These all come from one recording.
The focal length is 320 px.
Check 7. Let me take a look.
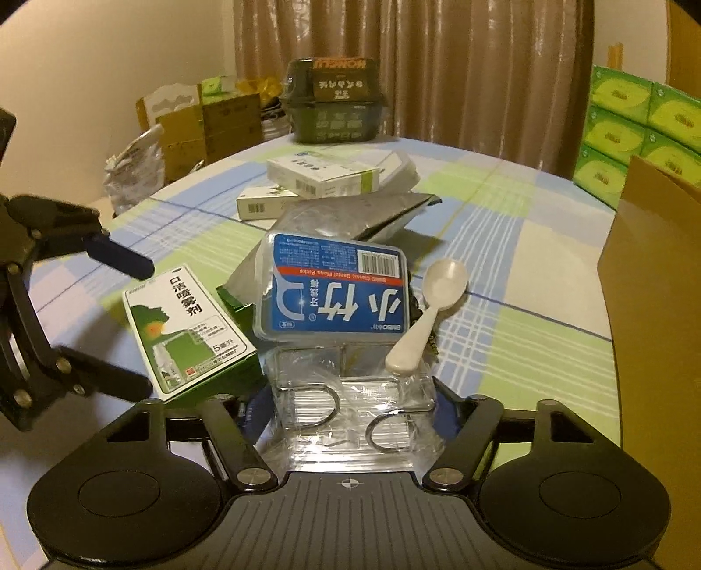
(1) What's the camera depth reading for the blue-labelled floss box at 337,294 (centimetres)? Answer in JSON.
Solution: {"estimate_cm": 16.0}
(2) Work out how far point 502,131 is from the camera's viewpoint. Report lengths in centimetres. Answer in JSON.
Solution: {"estimate_cm": 117.4}
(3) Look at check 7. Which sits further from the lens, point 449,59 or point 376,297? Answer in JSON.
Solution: {"estimate": "point 449,59"}
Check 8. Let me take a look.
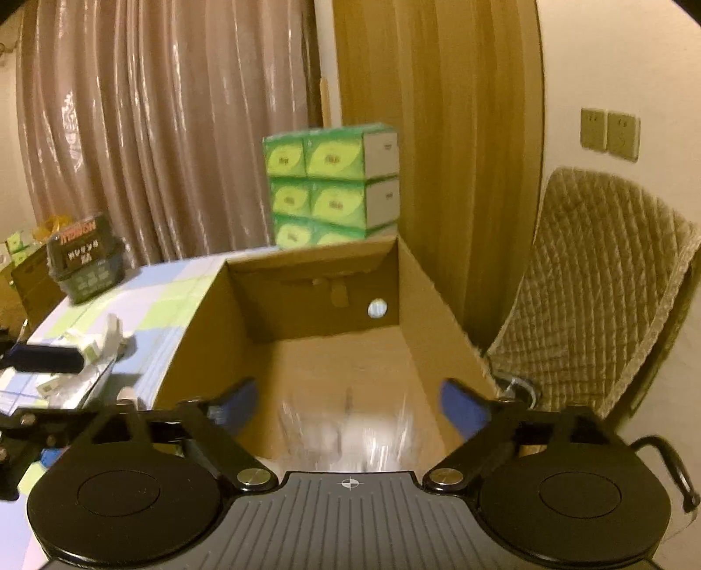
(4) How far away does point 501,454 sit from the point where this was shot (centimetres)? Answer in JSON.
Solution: {"estimate_cm": 6.5}
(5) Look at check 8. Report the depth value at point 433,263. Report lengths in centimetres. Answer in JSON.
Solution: {"estimate_cm": 79.5}
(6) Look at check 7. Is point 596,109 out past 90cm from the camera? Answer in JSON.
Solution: {"estimate": false}
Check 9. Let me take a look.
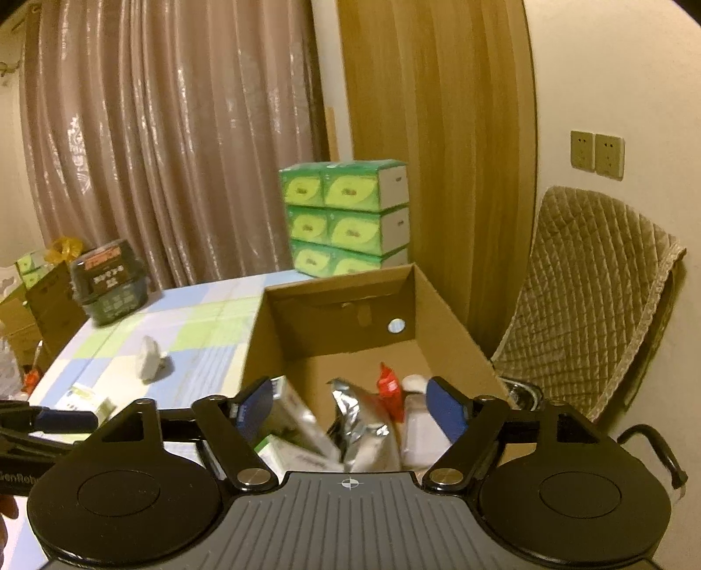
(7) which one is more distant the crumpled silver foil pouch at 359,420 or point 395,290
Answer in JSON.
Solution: {"estimate": "point 395,290"}
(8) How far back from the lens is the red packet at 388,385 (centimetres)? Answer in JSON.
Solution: {"estimate_cm": 37.3}
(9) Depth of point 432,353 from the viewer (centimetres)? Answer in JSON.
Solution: {"estimate_cm": 42.1}
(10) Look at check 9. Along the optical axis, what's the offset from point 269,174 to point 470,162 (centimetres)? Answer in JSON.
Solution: {"estimate_cm": -73.0}
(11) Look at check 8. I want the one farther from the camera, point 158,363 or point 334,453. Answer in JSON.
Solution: {"estimate": "point 158,363"}
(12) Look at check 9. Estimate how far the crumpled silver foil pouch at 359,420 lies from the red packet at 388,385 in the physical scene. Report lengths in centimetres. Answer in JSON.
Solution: {"estimate_cm": 7.7}
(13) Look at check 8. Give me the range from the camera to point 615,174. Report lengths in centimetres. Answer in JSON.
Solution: {"estimate_cm": 44.6}
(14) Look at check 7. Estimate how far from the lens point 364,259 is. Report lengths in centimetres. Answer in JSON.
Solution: {"estimate_cm": 17.3}
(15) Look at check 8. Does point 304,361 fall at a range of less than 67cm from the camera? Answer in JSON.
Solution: {"estimate": true}
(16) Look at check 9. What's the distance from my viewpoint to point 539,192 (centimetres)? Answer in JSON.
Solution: {"estimate_cm": 75.7}
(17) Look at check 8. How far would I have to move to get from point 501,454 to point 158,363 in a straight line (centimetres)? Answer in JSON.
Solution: {"estimate_cm": 47.5}
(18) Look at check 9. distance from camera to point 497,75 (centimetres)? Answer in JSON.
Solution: {"estimate_cm": 60.8}
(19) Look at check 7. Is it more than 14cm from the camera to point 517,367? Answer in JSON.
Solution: {"estimate": true}
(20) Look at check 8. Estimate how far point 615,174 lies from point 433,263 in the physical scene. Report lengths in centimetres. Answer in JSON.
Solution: {"estimate_cm": 49.4}
